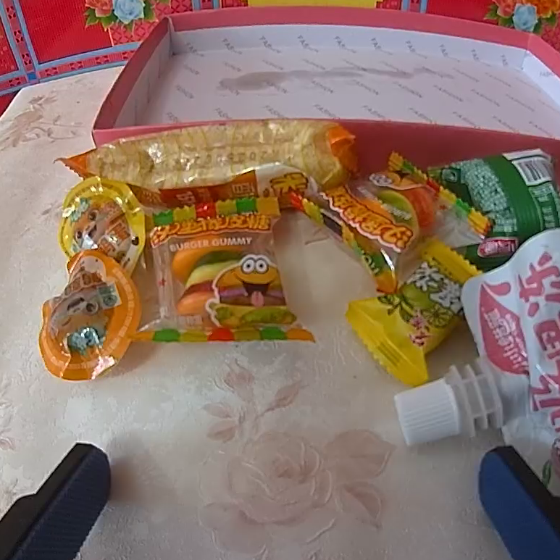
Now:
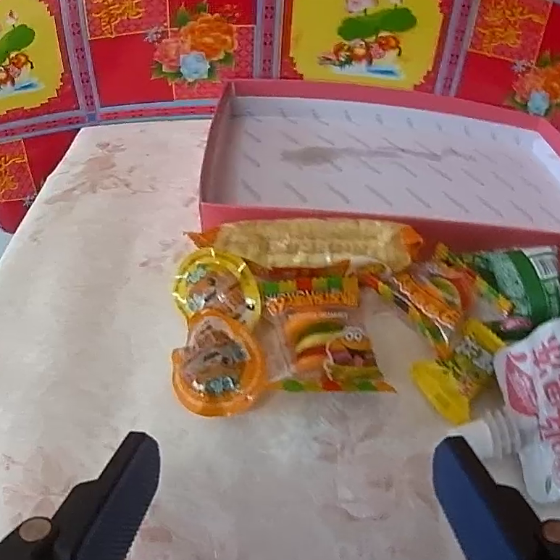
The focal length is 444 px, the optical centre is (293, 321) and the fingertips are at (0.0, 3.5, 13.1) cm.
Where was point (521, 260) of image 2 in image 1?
[501, 164]
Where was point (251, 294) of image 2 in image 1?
[136, 226]
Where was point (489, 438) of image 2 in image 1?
[454, 407]
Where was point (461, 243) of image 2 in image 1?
[423, 152]
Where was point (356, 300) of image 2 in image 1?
[268, 223]
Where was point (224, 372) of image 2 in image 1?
[88, 321]
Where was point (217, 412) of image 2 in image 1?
[81, 374]
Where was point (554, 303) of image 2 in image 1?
[549, 215]
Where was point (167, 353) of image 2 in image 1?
[41, 306]
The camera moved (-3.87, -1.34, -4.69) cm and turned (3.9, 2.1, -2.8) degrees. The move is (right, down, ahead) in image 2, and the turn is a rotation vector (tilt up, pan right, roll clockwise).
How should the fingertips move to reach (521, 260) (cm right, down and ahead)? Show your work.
In image 1: (501, 164)
Lens distortion: too large to triangulate
Depth ≈ 19.3 cm
Right of the camera ≈ 11.0 cm
Down from the camera ≈ -3.0 cm
Offset = (right, down, depth) − fingertips = (11.0, -3.0, 19.3) − (0.0, 3.5, 13.1) = (11.0, -6.5, 6.2) cm
Would closing now pinch that exact spot? no
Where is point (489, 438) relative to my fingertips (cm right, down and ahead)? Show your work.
In image 1: (454, 407)
Lens distortion: too large to triangulate
Depth ≈ 15.3 cm
Right of the camera ≈ 7.5 cm
Down from the camera ≈ 4.5 cm
Offset = (right, down, depth) − fingertips = (7.5, 4.5, 15.3) − (0.0, 3.5, 13.1) = (7.5, 1.0, 2.2) cm
Would closing now pinch that exact spot? no
